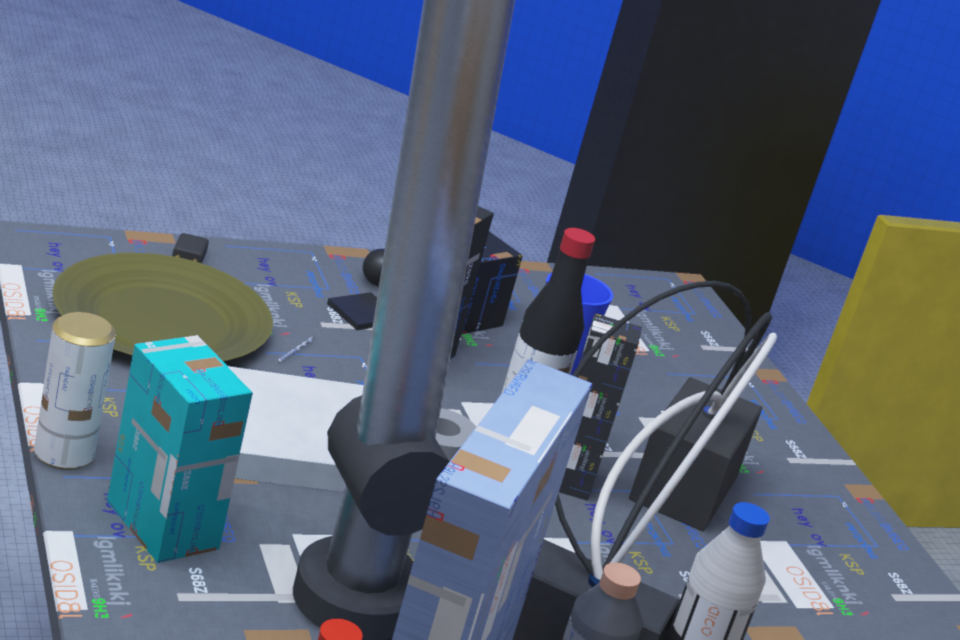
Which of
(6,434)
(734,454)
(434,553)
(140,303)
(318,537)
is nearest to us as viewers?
(434,553)

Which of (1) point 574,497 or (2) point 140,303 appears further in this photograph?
(2) point 140,303

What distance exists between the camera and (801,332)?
12.547 ft

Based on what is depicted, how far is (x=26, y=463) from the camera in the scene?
63.55 inches

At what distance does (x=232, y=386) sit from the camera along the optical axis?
1467 millimetres

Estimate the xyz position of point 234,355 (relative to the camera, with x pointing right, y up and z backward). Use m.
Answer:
(-0.243, -0.035, -1.795)

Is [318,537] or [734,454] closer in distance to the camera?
[318,537]

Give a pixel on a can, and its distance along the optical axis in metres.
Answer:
(74,390), 1.546 metres

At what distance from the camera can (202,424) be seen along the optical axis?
4.764ft

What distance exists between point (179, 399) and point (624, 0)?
168.8cm

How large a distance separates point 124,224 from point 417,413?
2.217m

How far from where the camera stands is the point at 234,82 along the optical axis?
4.285 metres

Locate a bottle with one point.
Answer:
(724, 581)

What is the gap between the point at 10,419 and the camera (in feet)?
9.293

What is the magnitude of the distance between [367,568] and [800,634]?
0.427 metres

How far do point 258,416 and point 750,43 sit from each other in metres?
1.488

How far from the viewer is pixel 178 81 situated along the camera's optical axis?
4.207 m

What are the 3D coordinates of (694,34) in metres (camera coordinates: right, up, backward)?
(0.341, 0.453, -2.876)

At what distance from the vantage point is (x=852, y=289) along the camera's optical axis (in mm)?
2925
